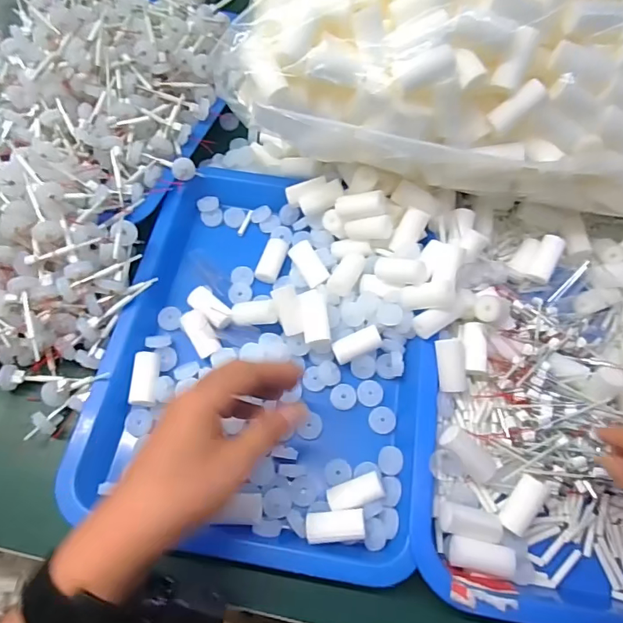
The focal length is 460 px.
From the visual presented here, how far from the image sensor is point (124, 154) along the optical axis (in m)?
0.424

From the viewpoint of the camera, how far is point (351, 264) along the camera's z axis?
401mm

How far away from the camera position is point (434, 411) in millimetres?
352

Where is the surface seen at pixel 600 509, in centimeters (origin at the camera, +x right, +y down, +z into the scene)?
(21.5, 14.7, 34.1)

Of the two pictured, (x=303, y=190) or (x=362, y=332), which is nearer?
(x=362, y=332)

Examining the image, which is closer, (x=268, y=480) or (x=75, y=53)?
(x=268, y=480)

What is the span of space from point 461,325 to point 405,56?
205mm

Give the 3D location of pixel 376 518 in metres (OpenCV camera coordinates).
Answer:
(0.047, 0.149, 0.330)

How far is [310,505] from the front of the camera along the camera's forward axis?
340 mm

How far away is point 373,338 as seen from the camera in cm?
37.4

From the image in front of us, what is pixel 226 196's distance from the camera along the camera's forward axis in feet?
1.513

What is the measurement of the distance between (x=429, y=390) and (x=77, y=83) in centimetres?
40.8

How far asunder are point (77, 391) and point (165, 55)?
1.078 feet

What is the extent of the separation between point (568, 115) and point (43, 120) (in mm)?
442

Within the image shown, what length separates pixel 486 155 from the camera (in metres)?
0.361

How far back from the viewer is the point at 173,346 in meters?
0.395

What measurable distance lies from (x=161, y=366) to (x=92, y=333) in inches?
2.41

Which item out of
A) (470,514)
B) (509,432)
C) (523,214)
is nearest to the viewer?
(470,514)

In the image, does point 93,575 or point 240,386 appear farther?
point 240,386

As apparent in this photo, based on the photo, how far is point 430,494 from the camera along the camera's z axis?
322 mm

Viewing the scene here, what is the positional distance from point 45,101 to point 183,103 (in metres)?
0.122

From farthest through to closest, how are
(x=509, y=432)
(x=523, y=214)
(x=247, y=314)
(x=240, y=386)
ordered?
(x=523, y=214), (x=247, y=314), (x=509, y=432), (x=240, y=386)

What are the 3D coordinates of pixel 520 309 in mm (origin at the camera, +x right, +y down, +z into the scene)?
(179, -2, 392)
